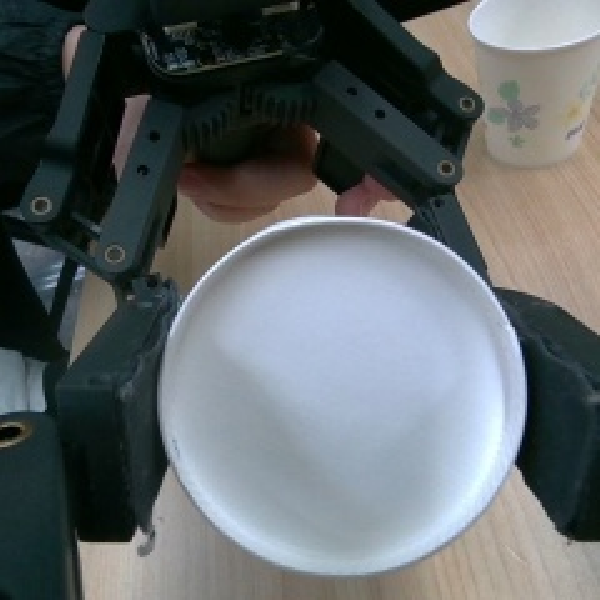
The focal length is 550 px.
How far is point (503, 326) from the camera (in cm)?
7.8
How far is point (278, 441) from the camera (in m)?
0.080
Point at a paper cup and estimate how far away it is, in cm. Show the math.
Location: (343, 393)
Endpoints: (161, 396), (523, 396)
Apparent size = 523 − 161 = 362 px
Actual size ≈ 5.2 cm
Distance = focal length × actual size ÷ apparent size = 550 × 5.2 ÷ 362 = 7.9 cm
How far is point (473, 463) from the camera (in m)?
0.078
